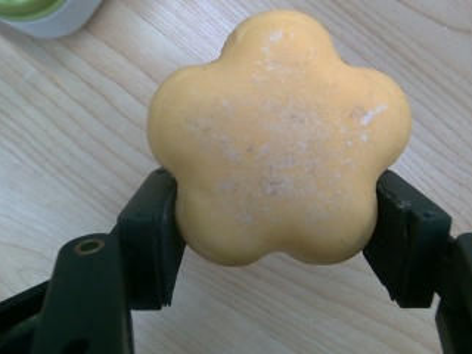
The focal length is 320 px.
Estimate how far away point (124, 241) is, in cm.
6.7
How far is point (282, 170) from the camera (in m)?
0.071
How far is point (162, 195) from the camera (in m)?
0.076
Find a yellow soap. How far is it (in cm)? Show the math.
Location: (279, 123)
Endpoints: (174, 73), (373, 228)
Span in the image = √((373 - 174)² + (228 - 73)²) = 252 px
True span ≈ 5.9 cm
Depth = focal length × true span / span in the image = 320 × 5.9 / 252 = 7.5 cm
